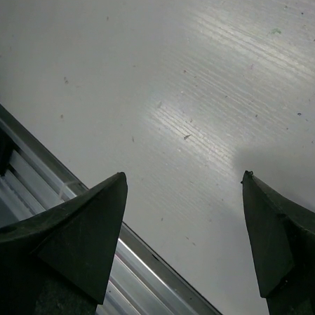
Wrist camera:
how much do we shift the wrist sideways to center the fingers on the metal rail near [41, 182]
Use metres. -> left: 0.177
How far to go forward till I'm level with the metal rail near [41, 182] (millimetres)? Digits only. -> 93
